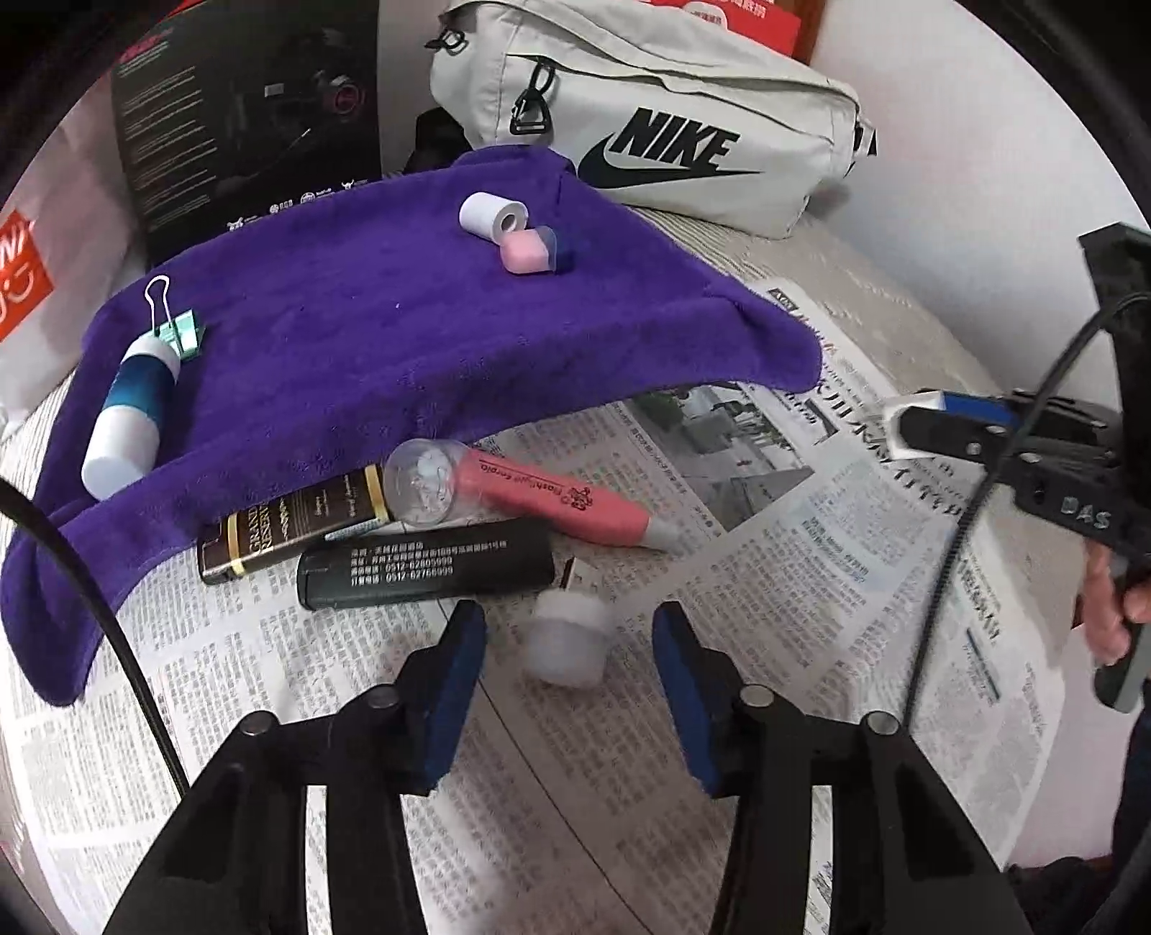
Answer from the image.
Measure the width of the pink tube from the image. 1.8cm
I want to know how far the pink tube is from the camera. 13.7cm
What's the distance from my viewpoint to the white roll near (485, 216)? 21.2cm
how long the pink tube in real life 7.6cm
